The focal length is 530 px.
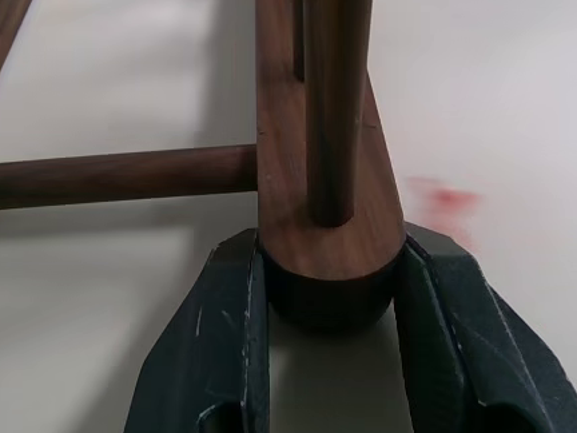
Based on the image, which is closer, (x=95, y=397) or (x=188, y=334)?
(x=188, y=334)

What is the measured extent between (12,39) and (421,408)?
0.517ft

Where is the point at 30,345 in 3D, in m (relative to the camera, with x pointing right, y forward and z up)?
(-0.048, 0.097, -0.024)

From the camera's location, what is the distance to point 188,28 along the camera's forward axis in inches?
6.29

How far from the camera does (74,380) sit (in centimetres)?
9.3

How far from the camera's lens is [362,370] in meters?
0.094

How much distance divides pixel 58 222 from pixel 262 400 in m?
0.069

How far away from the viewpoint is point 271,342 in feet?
0.319

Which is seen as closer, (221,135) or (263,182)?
(263,182)

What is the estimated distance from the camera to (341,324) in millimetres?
92

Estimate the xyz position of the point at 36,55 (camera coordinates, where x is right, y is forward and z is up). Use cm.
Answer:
(-7.6, 15.5, 4.9)

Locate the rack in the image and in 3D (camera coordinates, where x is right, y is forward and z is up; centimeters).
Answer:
[311,143], at (0.3, 7.7, 1.1)

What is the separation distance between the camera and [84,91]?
14.3 cm

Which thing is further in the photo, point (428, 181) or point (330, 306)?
point (428, 181)

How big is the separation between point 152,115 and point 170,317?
5.9 centimetres

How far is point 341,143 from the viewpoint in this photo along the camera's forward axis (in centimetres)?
7.5

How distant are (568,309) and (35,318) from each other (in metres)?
0.100

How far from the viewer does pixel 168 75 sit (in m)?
0.146
